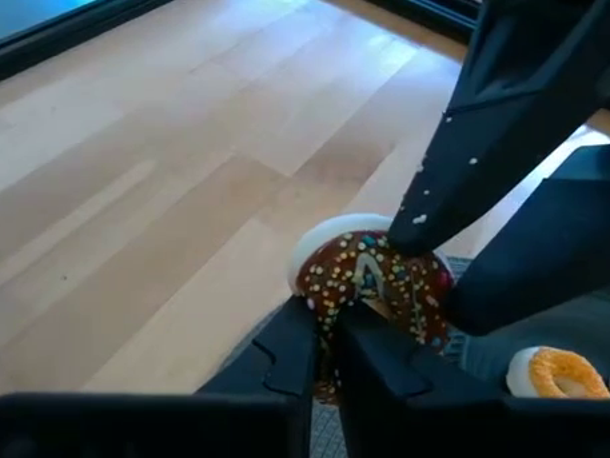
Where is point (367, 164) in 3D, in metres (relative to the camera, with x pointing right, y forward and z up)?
(0.050, 0.358, 0.052)

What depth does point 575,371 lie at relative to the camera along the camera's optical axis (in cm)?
24.1

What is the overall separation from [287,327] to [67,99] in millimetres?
344

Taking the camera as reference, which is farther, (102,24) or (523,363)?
(102,24)

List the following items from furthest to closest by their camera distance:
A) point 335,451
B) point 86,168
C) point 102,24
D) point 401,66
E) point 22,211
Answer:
point 401,66, point 102,24, point 86,168, point 22,211, point 335,451

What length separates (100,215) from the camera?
10.89 inches

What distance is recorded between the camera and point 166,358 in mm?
228

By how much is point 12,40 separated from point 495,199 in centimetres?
41.5

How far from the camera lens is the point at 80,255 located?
255 millimetres

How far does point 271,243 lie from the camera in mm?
290

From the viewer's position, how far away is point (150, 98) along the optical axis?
14.14 inches

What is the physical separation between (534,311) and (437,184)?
3.3cm

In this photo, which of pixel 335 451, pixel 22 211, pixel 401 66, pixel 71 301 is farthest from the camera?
pixel 401 66

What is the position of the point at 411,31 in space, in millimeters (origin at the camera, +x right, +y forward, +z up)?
(124, 518, 231)

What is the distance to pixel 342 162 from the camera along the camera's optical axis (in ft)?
1.165

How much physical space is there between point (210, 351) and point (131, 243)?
0.292 feet

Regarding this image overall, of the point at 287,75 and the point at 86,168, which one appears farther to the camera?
the point at 287,75

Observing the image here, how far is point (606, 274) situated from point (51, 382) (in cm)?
23.3

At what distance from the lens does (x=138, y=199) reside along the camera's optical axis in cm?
29.1

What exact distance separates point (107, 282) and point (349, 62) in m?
0.330

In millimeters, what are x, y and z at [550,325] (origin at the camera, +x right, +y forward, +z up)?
(153, 277, -60)

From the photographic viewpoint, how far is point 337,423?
0.223 m

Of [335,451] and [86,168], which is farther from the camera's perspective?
[86,168]
